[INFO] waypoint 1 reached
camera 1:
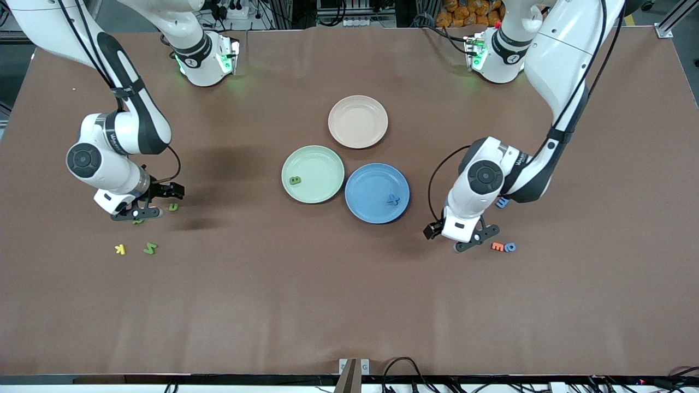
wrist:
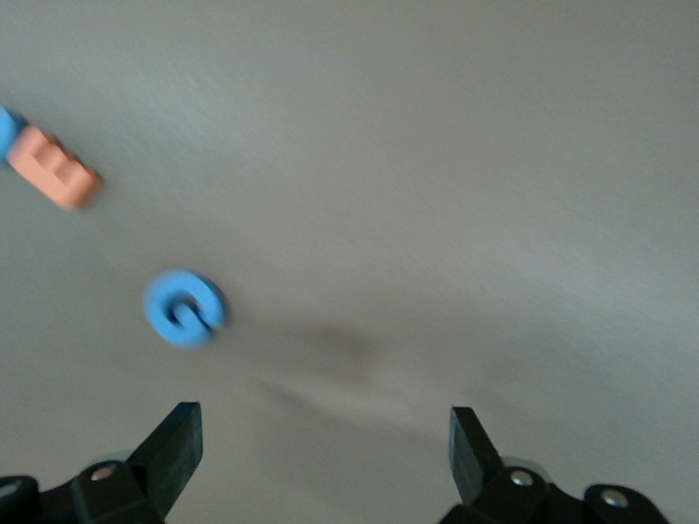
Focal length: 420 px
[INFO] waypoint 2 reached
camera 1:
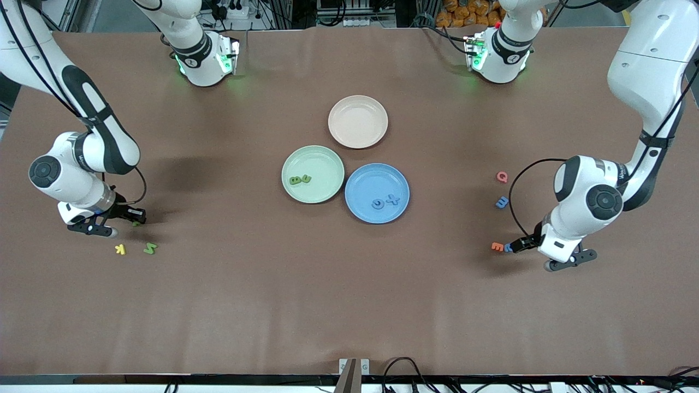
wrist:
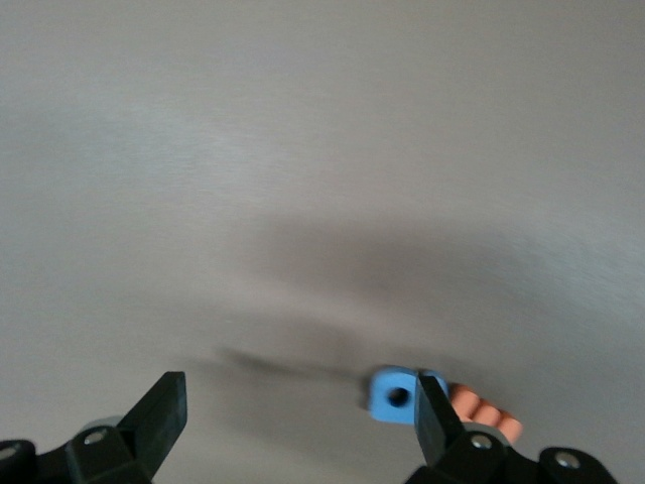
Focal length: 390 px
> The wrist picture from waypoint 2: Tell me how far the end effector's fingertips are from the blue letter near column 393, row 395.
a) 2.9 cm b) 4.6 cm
b)
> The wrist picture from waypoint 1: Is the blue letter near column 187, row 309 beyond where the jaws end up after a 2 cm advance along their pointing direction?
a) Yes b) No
a)
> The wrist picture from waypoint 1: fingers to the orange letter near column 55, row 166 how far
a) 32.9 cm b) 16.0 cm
b)
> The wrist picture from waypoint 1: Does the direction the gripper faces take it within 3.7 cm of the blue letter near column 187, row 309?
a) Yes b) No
b)
